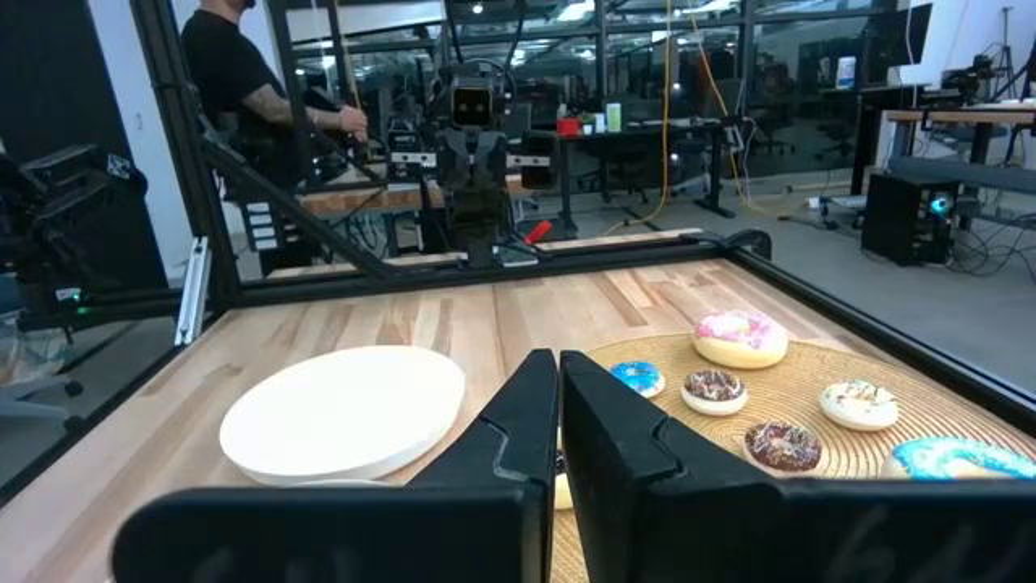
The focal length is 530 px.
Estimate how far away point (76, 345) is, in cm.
254.7
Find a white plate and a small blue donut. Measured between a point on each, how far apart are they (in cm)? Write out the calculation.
White plate: at (343, 418), depth ≈ 44.5 cm
Small blue donut: at (638, 373), depth ≈ 45.7 cm
Difference across the image ≈ 25.4 cm
Depth difference = 45.7 − 44.5 = 1.2 cm
Straight-line distance = √(difference across the image² + depth difference²) = √(25.4² + 1.2²) = 25.4 cm
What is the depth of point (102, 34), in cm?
260.1
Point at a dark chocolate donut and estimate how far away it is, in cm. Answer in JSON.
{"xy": [782, 444], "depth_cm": 34.4}
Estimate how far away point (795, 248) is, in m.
3.405
